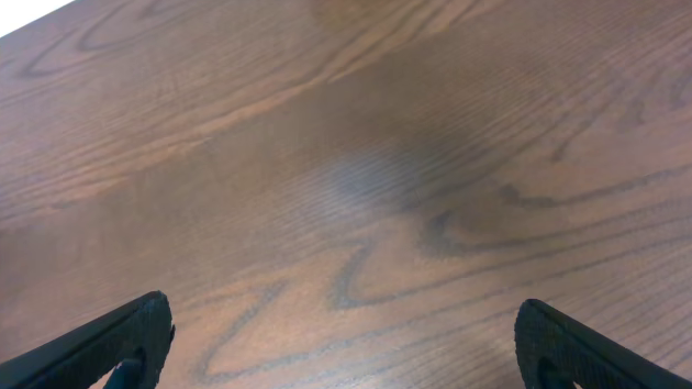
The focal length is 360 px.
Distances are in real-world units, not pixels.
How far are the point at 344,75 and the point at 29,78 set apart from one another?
17.90 inches

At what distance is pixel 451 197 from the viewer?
0.316m

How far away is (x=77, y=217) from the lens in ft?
1.278

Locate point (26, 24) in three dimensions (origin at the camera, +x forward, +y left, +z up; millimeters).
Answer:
(528, 485, 258)

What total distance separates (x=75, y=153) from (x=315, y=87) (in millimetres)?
305

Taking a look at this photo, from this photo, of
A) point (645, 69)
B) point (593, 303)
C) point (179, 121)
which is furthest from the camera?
point (179, 121)

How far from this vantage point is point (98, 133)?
425 mm

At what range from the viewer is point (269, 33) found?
1.390 ft

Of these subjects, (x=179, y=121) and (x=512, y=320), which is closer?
(x=512, y=320)

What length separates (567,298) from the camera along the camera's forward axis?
273 mm

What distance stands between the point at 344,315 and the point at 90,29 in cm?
53.2

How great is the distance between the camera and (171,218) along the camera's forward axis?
1.198ft

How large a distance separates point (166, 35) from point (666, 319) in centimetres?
58.8

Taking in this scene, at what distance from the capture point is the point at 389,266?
307 mm

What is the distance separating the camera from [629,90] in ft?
1.038

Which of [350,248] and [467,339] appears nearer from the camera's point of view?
[467,339]

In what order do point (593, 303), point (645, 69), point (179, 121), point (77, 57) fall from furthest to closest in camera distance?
point (77, 57), point (179, 121), point (645, 69), point (593, 303)

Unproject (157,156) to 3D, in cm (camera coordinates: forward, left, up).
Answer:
(39.5, 21.2, 4.3)

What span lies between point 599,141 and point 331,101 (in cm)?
24.8

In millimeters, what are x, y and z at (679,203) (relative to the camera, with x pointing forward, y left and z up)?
(279, -260, -7)

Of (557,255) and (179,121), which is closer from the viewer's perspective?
(557,255)

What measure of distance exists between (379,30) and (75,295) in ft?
1.396

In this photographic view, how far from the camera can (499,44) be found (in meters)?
0.357
